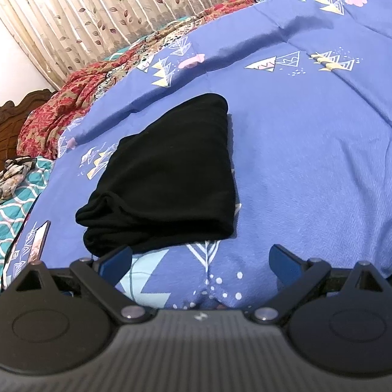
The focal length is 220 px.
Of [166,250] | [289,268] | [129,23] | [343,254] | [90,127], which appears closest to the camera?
[289,268]

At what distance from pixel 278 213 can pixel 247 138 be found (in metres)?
0.140

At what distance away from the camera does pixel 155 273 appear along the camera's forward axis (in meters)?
0.239

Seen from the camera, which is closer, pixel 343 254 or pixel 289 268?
pixel 289 268

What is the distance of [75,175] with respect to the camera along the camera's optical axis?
1.983ft

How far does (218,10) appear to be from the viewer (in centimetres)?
70.5

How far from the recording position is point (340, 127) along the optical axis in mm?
226

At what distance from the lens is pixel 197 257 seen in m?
0.230

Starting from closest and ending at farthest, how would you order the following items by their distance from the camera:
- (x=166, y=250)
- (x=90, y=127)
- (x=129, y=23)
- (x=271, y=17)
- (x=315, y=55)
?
(x=166, y=250), (x=315, y=55), (x=271, y=17), (x=90, y=127), (x=129, y=23)

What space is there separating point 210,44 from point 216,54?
54 mm

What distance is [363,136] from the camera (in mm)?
197

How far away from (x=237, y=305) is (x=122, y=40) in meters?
1.551

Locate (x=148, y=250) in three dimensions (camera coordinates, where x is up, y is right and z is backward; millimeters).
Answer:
(-67, -58, -267)

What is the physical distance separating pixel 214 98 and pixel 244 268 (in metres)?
0.260

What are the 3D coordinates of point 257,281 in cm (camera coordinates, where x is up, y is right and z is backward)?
(-7.6, 5.4, -18.6)

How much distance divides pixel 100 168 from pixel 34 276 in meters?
0.493

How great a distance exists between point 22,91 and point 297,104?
5.576 ft

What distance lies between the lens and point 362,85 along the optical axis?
0.239 m

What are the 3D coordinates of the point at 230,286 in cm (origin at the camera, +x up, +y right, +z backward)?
(-8.5, 3.2, -19.8)

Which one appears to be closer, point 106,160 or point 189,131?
point 189,131

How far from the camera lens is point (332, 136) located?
0.741ft

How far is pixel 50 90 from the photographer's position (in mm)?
1349

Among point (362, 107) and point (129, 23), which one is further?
point (129, 23)
